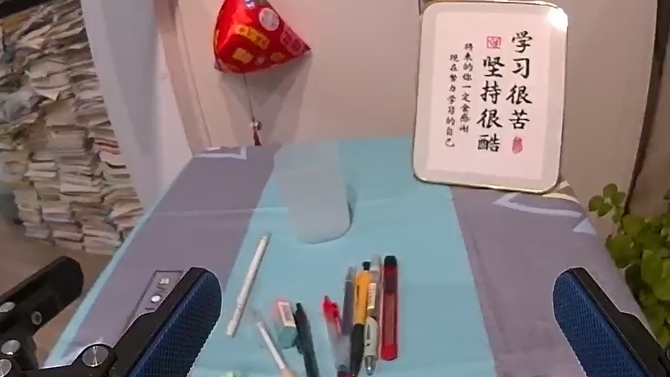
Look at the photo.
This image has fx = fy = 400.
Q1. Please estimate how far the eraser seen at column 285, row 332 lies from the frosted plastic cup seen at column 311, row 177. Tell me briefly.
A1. Roughly 6.1 inches in a straight line.

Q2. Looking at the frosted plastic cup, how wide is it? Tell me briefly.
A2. roughly 2.7 inches

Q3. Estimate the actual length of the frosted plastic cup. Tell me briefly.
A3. It's about 4.4 inches long.

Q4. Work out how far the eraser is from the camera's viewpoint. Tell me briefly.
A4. Approximately 12.0 inches.

